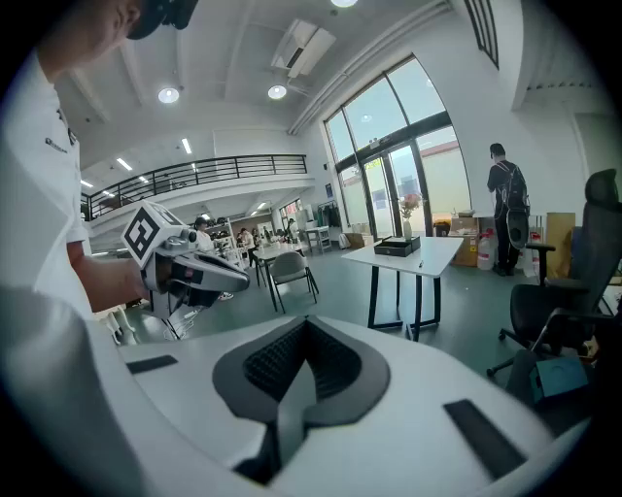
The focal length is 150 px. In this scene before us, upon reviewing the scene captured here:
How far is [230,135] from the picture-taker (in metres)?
3.851

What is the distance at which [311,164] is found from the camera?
514.1cm

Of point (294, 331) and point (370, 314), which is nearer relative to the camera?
point (294, 331)

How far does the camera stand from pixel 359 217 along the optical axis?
453.8cm

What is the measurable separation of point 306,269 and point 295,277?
0.212m

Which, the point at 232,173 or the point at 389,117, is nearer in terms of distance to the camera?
the point at 389,117

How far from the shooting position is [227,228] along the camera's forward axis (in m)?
4.264

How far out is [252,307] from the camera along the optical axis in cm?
215.0

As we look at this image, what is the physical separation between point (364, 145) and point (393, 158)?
948mm

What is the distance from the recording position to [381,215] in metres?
3.922

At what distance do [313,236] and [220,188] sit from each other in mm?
3258

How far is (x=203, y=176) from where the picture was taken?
3.673m

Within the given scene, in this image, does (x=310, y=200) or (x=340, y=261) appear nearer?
(x=340, y=261)

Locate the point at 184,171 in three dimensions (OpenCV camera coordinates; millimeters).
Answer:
(-3764, -2253, 3363)

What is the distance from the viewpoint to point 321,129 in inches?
168.31

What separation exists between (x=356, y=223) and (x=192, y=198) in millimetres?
5043

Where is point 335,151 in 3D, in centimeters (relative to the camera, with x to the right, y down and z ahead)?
(91.5, -320.8, 448.3)
